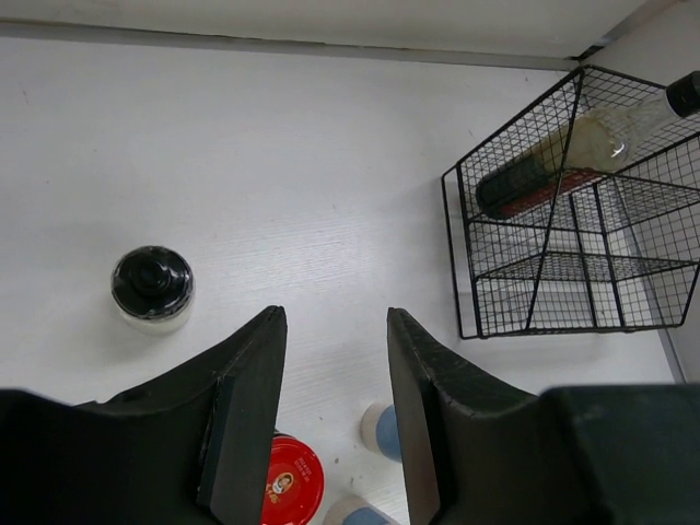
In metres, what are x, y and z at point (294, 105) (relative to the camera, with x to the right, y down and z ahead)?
(-0.072, -0.202, 0.530)

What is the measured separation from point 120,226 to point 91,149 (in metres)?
0.087

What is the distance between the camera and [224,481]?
7.8cm

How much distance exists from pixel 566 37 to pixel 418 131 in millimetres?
357

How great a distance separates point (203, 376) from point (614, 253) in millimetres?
761

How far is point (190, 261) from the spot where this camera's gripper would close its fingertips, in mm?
333

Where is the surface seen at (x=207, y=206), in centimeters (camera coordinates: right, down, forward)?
(-15.7, -6.7, 46.0)

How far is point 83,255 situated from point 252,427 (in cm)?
38.8

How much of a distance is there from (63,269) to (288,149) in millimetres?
267

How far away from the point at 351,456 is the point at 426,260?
0.815ft

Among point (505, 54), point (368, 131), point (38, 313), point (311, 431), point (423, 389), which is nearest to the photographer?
point (423, 389)

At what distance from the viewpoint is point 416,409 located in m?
0.084

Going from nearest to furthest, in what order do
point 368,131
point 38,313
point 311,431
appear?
point 38,313
point 311,431
point 368,131

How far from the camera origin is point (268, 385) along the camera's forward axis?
4.57 inches

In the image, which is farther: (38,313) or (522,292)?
(522,292)

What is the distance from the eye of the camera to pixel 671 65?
706mm

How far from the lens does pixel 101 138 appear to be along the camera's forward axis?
436 mm

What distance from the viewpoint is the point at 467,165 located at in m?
0.593

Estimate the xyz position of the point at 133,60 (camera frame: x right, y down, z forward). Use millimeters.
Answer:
(-242, -230, 469)

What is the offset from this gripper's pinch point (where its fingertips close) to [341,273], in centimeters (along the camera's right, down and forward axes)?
(-0.7, -1.0, 34.9)

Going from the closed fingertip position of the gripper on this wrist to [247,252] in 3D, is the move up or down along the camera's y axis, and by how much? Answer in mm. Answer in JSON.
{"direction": "up", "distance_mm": 34}

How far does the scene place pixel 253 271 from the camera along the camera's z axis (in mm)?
461

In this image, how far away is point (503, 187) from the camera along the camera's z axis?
0.506 m

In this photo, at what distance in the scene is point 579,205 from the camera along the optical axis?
672 millimetres

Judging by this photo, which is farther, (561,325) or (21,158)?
(561,325)

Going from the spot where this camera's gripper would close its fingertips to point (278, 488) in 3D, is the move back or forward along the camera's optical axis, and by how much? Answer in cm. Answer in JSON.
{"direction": "forward", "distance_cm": 14.7}

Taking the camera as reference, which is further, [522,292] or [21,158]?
[522,292]
